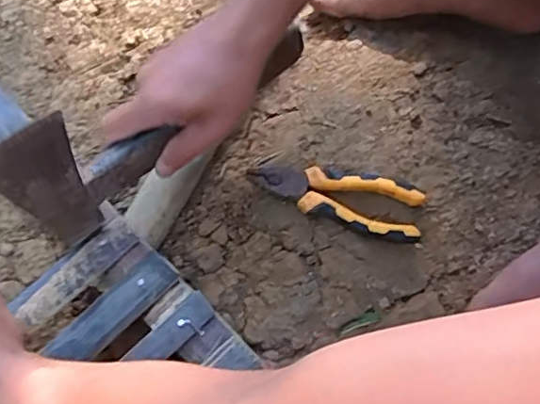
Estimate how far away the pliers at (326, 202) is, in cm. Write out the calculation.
Edges: (251, 179), (416, 225)
Real size across the line of sight ≈ 15.0 cm
Size in the image = √((416 − 251)² + (225 − 179)²) = 171 px
Focal length ≈ 580 px
Distance from the camera = focal length × real size ÷ size in the image = 580 × 15.0 ÷ 171 = 50.9 cm
